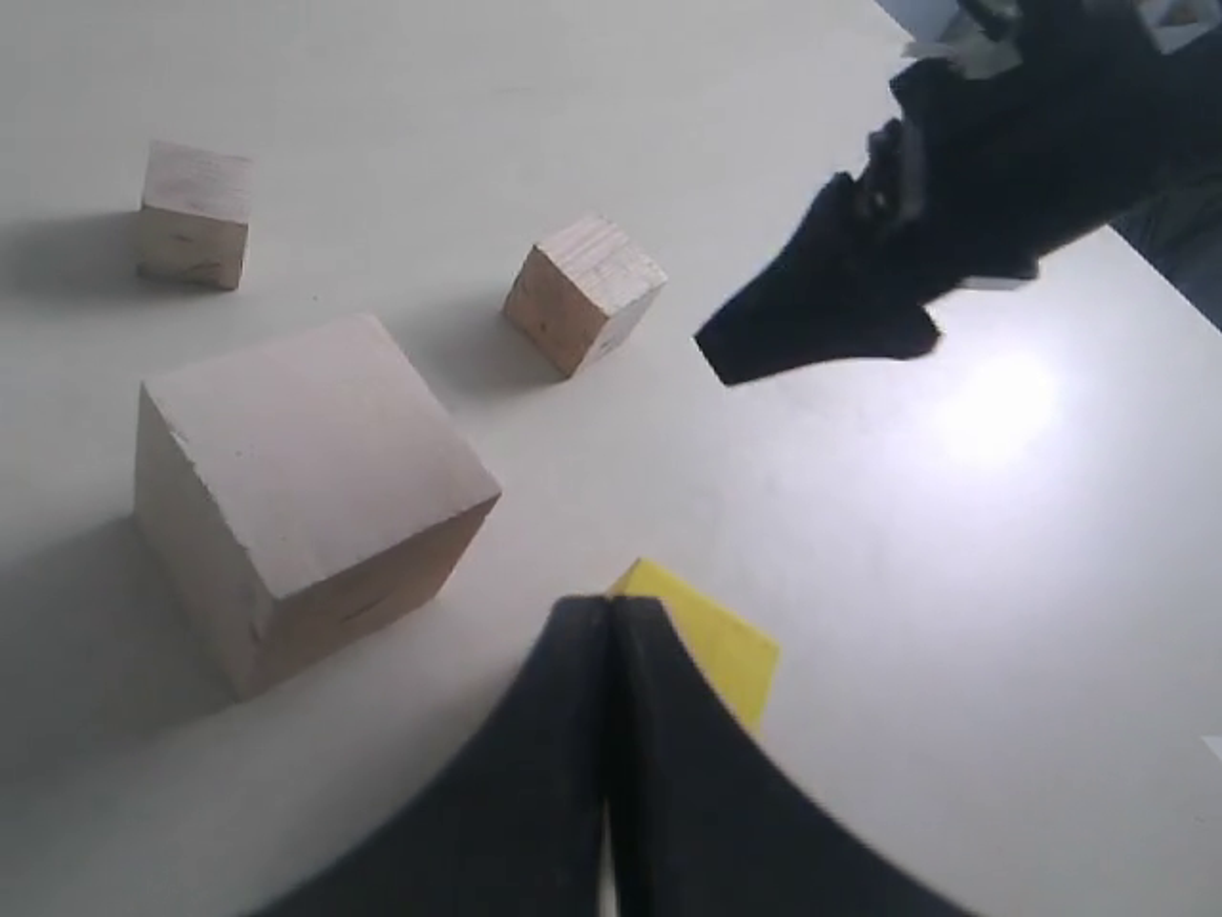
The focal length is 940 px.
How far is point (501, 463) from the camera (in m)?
0.409
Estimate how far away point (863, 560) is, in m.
0.463
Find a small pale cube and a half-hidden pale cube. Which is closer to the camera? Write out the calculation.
Small pale cube: at (587, 281), depth ≈ 42.5 cm
Half-hidden pale cube: at (312, 491), depth ≈ 27.6 cm
Depths: 27.6 < 42.5
Closer: half-hidden pale cube
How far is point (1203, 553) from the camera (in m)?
0.583
